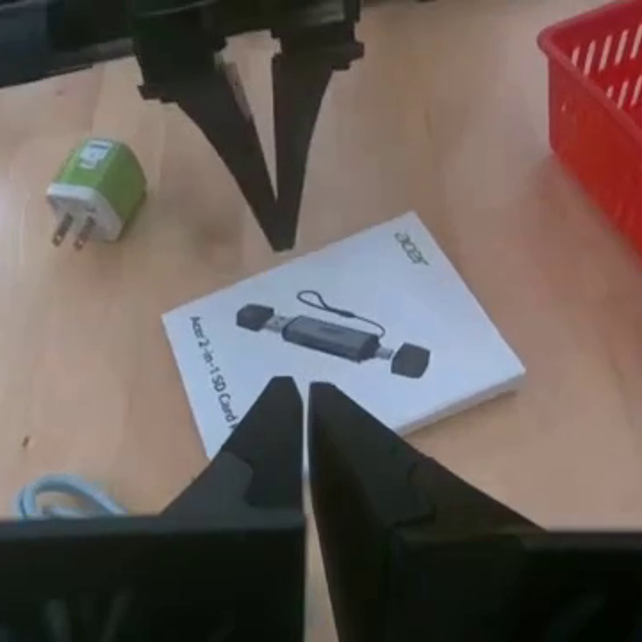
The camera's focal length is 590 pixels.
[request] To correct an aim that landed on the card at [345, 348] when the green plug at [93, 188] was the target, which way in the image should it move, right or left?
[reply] left
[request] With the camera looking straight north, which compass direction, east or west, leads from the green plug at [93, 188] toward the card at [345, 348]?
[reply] east
